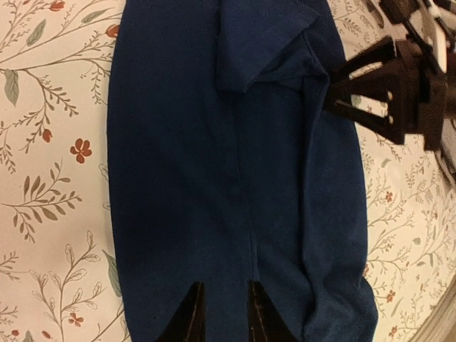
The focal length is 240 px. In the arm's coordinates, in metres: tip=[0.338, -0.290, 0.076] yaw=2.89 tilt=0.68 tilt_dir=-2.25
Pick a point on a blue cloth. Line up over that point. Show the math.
Blue cloth: pixel (236, 181)
Where the gripper would land: (195, 258)
Offset right in the picture ≈ 0.029 m
Offset up in the picture ≈ 0.055 m
Picture right, in the arm's axes = (cos(yaw), sin(yaw)) = (cos(2.89), sin(2.89)) = (-0.969, 0.249)
Picture up, in the arm's axes = (-sin(yaw), cos(yaw)) = (-0.249, -0.969)
Move = offset right * picture right + offset up * picture up = 0.029 * (-0.969, 0.249) + 0.055 * (-0.249, -0.969) = (-0.042, -0.046) m
Target = tip + move = (0.338, -0.290) + (-0.042, -0.046) = (0.296, -0.336) m
Distance to move = sqrt((-0.042)^2 + (-0.046)^2) = 0.062 m
Already lined up (within 0.02 m)? 0.062 >= 0.02, so no
